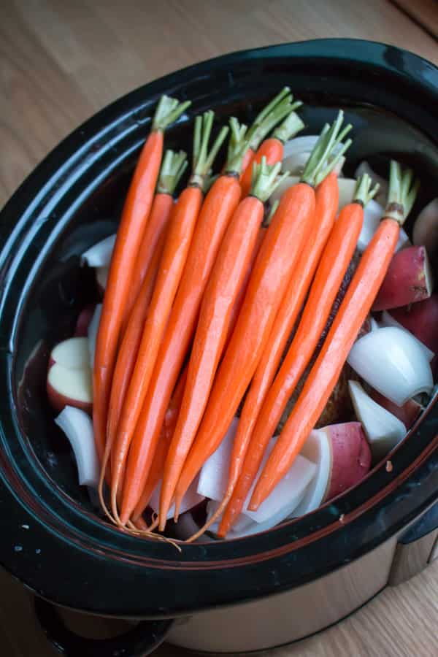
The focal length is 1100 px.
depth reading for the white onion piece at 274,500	52.4 cm
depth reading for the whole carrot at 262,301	53.5 cm
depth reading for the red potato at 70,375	57.7 cm
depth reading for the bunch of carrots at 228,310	54.2 cm
